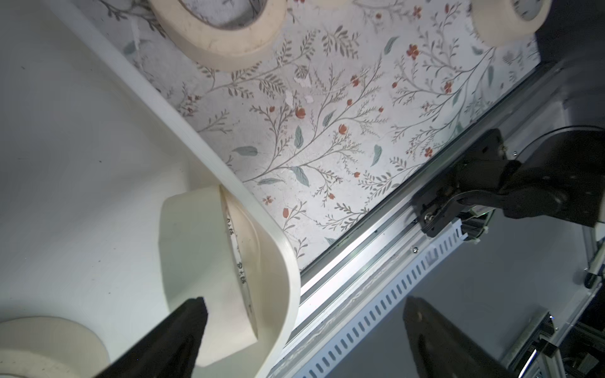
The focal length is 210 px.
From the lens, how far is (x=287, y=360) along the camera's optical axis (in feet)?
0.865

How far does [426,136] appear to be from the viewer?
0.976ft

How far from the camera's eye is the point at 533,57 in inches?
13.87

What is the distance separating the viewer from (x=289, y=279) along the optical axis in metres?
0.156

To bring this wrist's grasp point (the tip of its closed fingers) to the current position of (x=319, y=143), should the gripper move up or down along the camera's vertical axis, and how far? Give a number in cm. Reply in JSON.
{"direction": "up", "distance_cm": 9.9}

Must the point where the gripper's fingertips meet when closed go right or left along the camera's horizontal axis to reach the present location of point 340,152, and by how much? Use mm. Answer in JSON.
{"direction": "right", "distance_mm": 47}

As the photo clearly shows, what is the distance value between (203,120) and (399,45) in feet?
0.822

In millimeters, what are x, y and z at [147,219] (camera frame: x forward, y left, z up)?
(196, 143, -26)

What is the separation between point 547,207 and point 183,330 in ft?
1.124

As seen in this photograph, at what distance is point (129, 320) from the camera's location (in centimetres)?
20.1

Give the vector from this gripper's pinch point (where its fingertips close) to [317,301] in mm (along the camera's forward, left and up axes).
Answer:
(173, -19, -83)

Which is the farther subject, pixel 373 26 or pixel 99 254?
pixel 373 26

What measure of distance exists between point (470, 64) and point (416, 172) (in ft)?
0.563

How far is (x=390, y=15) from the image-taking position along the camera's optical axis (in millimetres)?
259

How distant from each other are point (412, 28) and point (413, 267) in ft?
1.000

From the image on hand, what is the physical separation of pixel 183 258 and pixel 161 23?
0.182 meters

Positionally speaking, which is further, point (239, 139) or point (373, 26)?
point (373, 26)

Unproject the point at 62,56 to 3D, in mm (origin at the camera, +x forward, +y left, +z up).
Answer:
(167, 189, 98)

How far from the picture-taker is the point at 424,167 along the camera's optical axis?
0.302 m

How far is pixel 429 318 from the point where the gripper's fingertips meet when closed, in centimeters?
5.0

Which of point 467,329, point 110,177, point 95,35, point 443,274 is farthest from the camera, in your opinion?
point 467,329

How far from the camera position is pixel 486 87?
1.066ft

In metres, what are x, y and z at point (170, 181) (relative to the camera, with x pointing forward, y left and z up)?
(0.199, 0.124, 0.006)

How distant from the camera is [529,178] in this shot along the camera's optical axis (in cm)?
23.6

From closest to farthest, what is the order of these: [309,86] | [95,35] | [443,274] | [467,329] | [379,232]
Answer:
[95,35], [309,86], [379,232], [443,274], [467,329]

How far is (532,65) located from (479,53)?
0.431 ft
